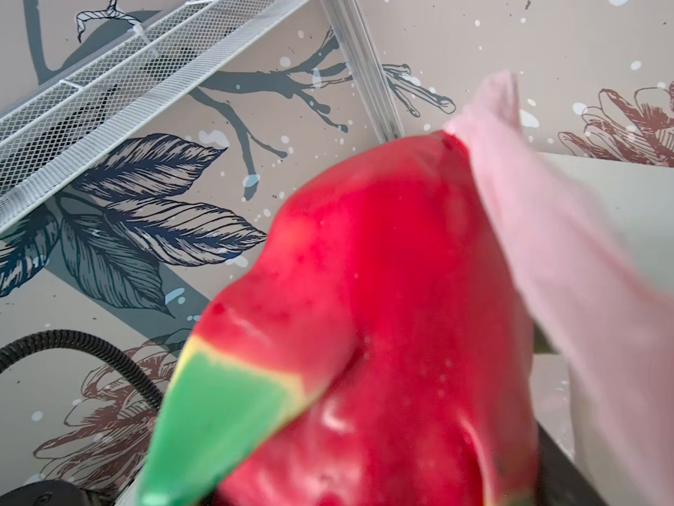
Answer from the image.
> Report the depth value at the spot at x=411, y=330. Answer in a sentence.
The distance between the lens and the spot at x=411, y=330 is 6.4cm.
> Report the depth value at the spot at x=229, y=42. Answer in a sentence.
The distance between the lens and the spot at x=229, y=42 is 44.9cm.
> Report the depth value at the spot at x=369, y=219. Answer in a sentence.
The distance between the lens and the spot at x=369, y=219 is 6.7cm.
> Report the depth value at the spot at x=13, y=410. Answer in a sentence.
The distance between the lens and the spot at x=13, y=410 is 48.4cm.
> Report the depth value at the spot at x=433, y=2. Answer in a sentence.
The distance between the lens and the spot at x=433, y=2 is 50.0cm.
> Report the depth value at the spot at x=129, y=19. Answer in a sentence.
The distance between the lens and the spot at x=129, y=19 is 44.2cm.
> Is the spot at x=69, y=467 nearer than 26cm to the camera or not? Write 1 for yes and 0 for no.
0
